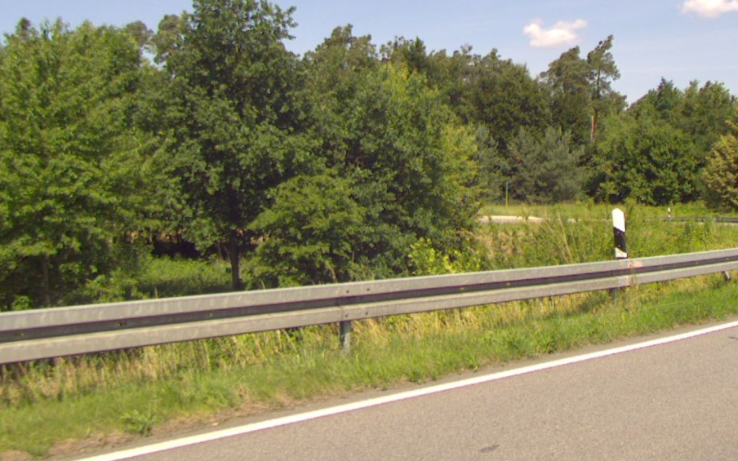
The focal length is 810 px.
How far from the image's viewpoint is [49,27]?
22.4 metres

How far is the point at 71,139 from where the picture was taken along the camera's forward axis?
65.7 feet

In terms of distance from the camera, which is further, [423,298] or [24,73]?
[24,73]

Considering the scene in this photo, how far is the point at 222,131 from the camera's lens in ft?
78.4

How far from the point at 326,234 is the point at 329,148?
5.87 m

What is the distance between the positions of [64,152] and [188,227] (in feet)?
19.0

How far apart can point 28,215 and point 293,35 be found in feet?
35.3

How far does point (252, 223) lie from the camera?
935 inches

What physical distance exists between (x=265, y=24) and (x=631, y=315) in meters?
19.4

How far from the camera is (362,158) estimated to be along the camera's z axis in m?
29.7

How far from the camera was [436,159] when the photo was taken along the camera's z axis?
2839 centimetres

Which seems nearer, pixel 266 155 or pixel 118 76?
pixel 266 155

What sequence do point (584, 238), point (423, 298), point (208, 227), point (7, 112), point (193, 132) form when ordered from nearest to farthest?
point (423, 298) < point (584, 238) < point (7, 112) < point (208, 227) < point (193, 132)

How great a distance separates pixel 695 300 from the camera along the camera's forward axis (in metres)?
9.81

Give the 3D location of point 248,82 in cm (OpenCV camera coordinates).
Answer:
(-406, -481, 2711)

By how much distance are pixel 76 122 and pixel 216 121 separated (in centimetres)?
490

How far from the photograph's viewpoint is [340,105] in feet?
93.8

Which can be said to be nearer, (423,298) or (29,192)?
(423,298)

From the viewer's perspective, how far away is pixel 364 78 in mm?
28748

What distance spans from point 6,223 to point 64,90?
3555 mm

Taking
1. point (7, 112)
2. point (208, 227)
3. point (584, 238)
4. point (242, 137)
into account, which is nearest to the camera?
point (584, 238)

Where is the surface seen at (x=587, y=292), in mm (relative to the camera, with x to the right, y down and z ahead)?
(2519, 683, 9380)

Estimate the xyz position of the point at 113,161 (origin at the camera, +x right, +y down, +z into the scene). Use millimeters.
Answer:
(-6508, -1697, 20697)
